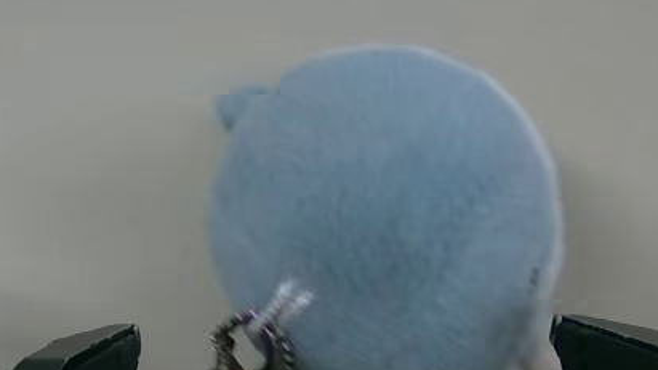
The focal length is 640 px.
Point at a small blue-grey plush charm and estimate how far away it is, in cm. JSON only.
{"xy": [385, 185], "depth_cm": 11.8}
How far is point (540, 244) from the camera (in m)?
0.12
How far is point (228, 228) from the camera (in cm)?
13.4
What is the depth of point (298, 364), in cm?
13.0
